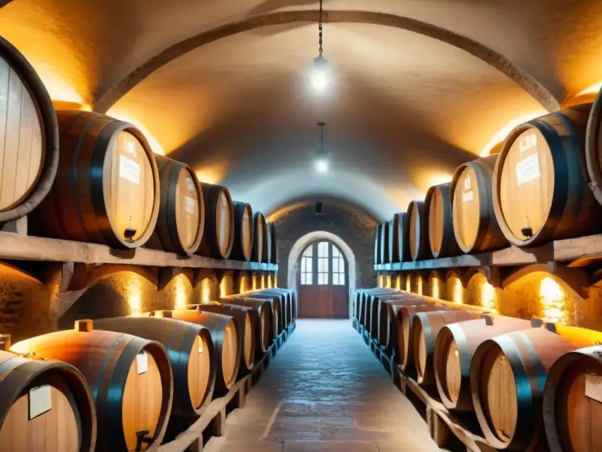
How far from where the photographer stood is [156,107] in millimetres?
4772

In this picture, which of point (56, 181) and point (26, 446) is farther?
point (56, 181)

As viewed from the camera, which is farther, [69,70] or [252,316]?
[252,316]

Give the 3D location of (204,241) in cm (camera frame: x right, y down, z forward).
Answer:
(-110, 18, 540)

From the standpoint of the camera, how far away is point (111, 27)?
11.3 ft

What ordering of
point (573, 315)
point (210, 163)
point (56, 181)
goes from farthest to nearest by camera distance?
1. point (210, 163)
2. point (573, 315)
3. point (56, 181)

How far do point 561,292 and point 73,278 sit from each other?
3387 mm

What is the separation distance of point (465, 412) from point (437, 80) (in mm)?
3185

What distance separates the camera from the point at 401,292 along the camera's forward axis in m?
8.09

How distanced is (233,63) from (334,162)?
4524mm

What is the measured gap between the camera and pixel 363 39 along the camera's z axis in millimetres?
4400

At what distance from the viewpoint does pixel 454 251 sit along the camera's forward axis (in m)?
4.83

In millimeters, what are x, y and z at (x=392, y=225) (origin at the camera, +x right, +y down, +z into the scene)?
(1747, -6, 8894)

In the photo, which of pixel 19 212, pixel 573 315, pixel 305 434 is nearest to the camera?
pixel 19 212

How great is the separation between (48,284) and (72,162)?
2.29ft

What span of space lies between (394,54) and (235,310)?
3.09 meters

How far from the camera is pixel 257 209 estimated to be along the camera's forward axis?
1148cm

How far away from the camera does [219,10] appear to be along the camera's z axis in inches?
149

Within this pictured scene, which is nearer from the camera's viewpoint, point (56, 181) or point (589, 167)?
point (589, 167)

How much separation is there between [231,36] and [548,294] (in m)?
3.49

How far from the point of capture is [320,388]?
581 centimetres

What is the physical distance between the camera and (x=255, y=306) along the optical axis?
230 inches

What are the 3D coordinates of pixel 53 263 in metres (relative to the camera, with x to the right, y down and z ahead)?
(-1.37, 0.21, 2.66)
